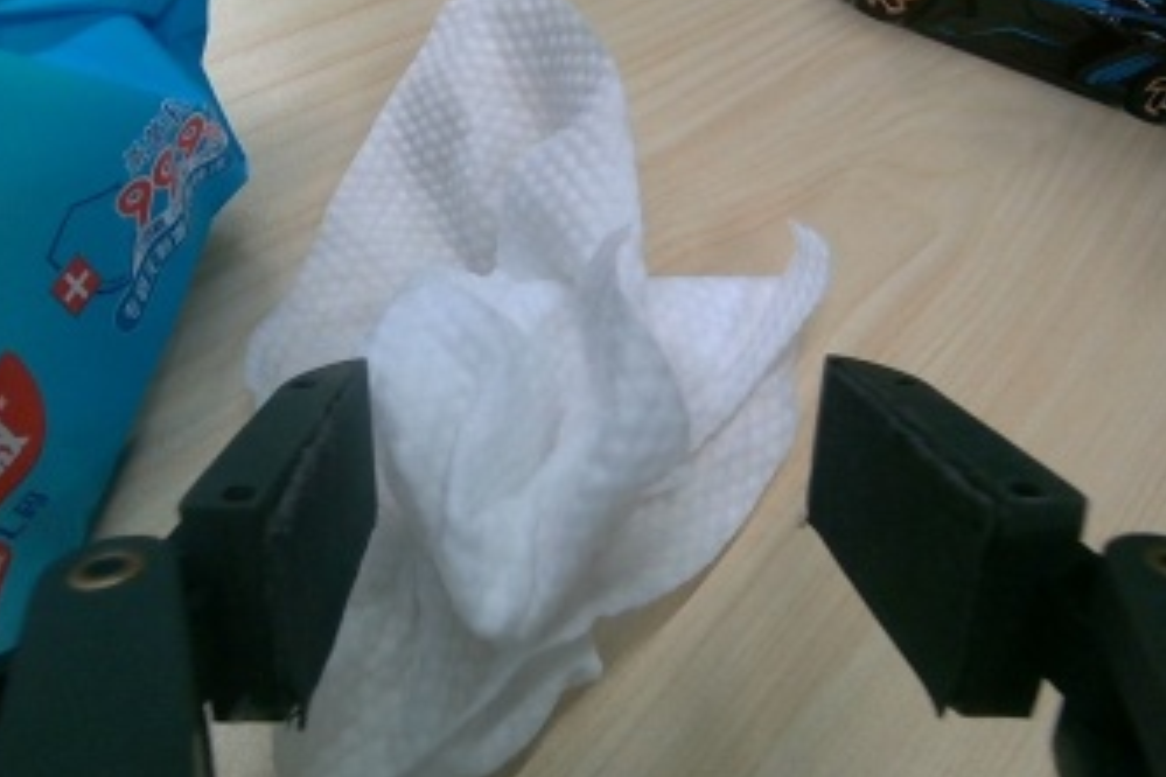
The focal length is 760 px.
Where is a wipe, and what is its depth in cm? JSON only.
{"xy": [586, 379], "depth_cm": 8.9}
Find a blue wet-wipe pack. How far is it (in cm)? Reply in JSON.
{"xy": [12, 159], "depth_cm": 9.1}
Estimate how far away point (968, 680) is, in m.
0.068
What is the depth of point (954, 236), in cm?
19.2
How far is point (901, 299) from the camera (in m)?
0.178
